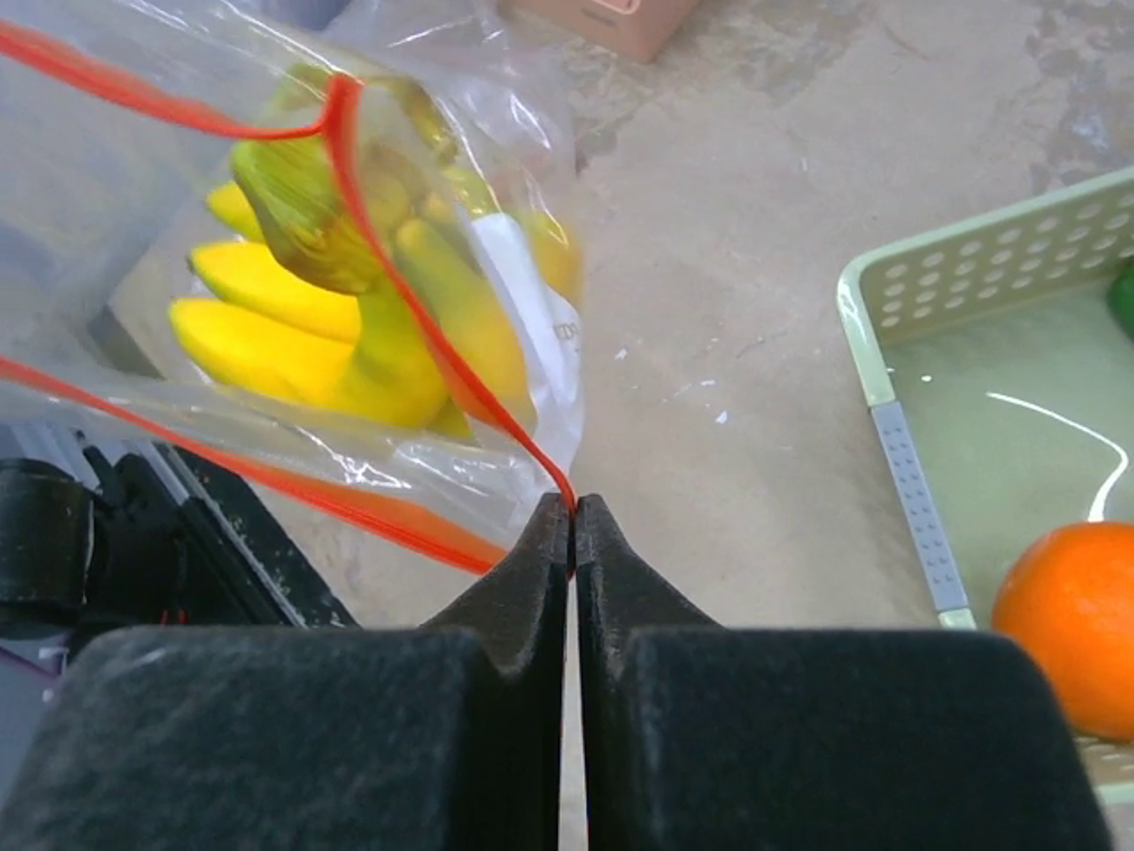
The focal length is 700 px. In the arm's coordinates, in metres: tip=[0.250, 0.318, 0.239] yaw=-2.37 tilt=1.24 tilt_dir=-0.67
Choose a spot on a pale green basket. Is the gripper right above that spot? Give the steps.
Pale green basket: pixel (1053, 243)
Going straight down, the gripper lands at: (731, 601)
Error right in the picture ≈ 0.154 m
Error up in the picture ≈ 0.136 m
Picture right, in the arm's axes = (cos(yaw), sin(yaw)) = (cos(-2.37), sin(-2.37)) = (-0.717, -0.697)
Picture up, in the arm's axes = (-sin(yaw), cos(yaw)) = (0.697, -0.717)
Move = error right · picture right + error up · picture up = 0.154 · (-0.717, -0.697) + 0.136 · (0.697, -0.717) = (-0.016, -0.205) m
Goal = tip + move = (0.250, 0.318) + (-0.016, -0.205) = (0.234, 0.113) m
Length of the move = √((-0.016)² + (-0.205)²) = 0.206 m
Lined up (within 0.02 m)? 0.206 ≥ 0.02, so no
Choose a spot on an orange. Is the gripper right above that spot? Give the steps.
Orange: pixel (1065, 601)
Going straight down, the gripper lands at: (731, 601)
Error right in the picture ≈ 0.128 m
Error up in the picture ≈ -0.010 m
Picture right, in the arm's axes = (cos(yaw), sin(yaw)) = (cos(-2.37), sin(-2.37)) = (-0.717, -0.697)
Picture up, in the arm's axes = (-sin(yaw), cos(yaw)) = (0.697, -0.717)
Move = error right · picture right + error up · picture up = 0.128 · (-0.717, -0.697) + (-0.010) · (0.697, -0.717) = (-0.099, -0.082) m
Goal = tip + move = (0.250, 0.318) + (-0.099, -0.082) = (0.151, 0.236) m
Length of the move = √((-0.099)² + (-0.082)²) = 0.129 m
Lined up (within 0.02 m)? 0.129 ≥ 0.02, so no
